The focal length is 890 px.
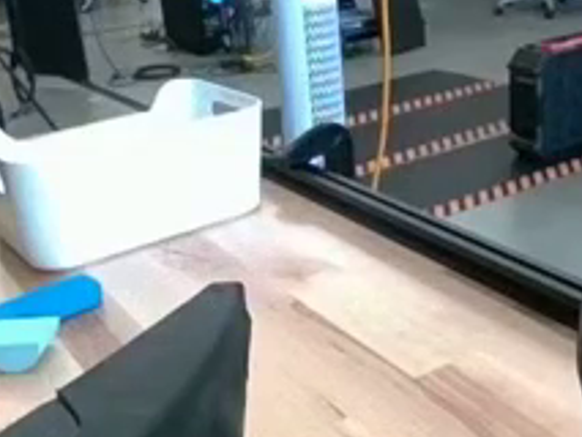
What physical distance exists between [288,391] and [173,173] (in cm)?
23.7

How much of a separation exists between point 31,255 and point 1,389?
15.5 centimetres

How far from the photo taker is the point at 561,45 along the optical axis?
132.07 inches

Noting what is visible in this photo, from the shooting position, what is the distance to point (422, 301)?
0.53 metres

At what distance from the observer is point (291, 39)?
223.2 centimetres

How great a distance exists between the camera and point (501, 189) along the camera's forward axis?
10.490 ft

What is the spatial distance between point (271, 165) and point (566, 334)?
34.0 cm

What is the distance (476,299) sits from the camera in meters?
0.53

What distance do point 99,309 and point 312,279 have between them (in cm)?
13.4

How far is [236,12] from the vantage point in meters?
5.13

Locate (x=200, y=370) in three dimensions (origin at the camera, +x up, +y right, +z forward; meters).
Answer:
(-0.015, -0.009, 0.087)

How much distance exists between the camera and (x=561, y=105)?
3.38 meters

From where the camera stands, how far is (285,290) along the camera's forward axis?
56.0cm

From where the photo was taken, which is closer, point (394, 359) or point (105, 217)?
point (394, 359)

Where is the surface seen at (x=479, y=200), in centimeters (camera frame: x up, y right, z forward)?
(6.5, 66.8, 310.4)

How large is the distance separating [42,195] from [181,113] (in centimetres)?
19.8

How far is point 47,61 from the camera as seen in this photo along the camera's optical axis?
313.2 cm

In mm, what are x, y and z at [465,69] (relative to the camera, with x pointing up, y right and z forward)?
(811, 953, 4742)

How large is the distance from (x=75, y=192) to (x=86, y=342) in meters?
0.12
